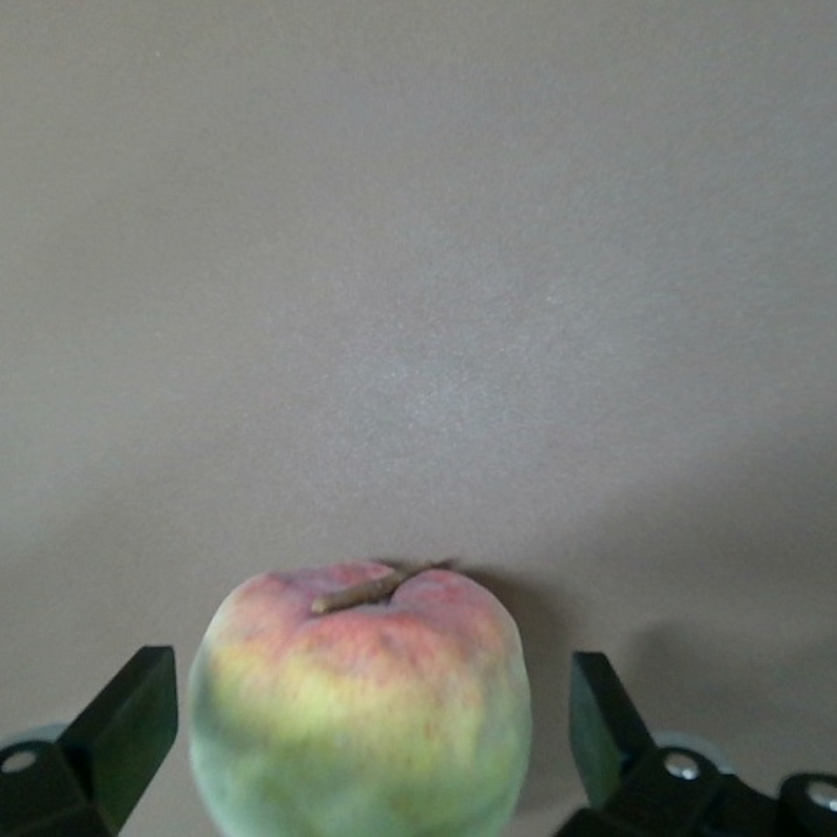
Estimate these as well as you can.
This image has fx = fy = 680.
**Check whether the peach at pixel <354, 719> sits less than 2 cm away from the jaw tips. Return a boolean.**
False

